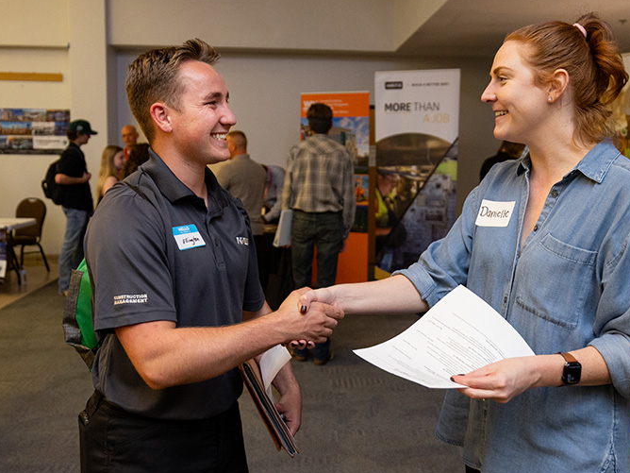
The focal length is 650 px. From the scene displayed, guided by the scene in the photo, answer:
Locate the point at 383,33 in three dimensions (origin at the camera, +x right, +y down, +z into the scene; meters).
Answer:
(0.89, -2.62, 8.35)

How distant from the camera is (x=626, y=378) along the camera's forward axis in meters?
1.09

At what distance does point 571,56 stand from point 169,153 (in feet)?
2.69

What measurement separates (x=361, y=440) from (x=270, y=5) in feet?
20.9

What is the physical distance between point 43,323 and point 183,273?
188 inches

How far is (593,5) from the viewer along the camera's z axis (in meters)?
5.53

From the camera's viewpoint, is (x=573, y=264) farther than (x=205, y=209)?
No

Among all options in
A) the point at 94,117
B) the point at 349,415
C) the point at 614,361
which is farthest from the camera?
the point at 94,117

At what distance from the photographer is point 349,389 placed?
408cm

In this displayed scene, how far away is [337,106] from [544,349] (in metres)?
6.33

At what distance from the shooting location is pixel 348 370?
4.48 m

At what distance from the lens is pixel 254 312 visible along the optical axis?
1.63m

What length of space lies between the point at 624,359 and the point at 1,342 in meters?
4.87

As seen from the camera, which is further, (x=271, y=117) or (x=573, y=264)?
(x=271, y=117)

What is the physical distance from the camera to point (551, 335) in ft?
3.85

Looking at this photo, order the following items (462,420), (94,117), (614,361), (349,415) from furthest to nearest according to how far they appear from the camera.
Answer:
1. (94,117)
2. (349,415)
3. (462,420)
4. (614,361)

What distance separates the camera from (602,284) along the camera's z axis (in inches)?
44.7

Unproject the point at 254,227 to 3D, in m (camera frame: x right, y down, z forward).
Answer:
(-0.48, -0.08, 5.23)

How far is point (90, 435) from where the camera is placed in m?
1.37

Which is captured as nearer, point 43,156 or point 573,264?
point 573,264

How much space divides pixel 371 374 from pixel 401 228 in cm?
300

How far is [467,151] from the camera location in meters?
9.07

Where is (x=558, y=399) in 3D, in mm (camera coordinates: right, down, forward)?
(443, 296, 1181)
